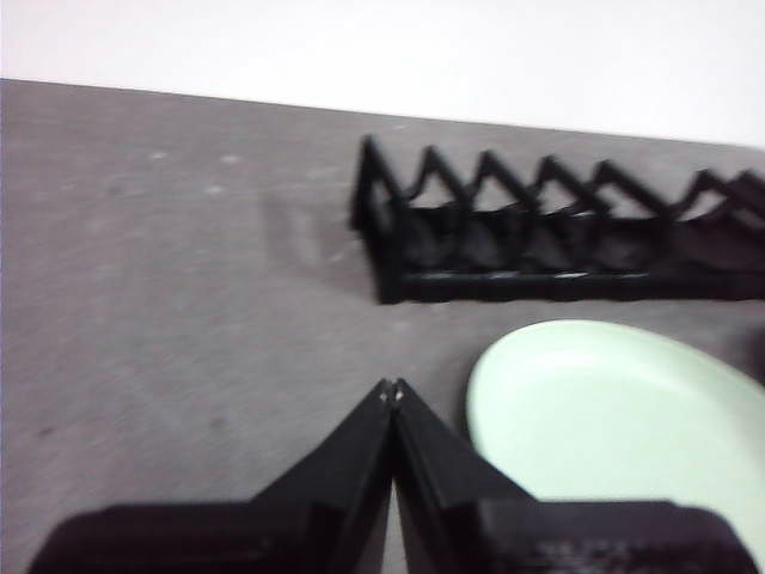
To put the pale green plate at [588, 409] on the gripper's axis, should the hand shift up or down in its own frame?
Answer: down
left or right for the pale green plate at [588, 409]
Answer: right
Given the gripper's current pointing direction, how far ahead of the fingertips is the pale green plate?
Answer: approx. 157 mm
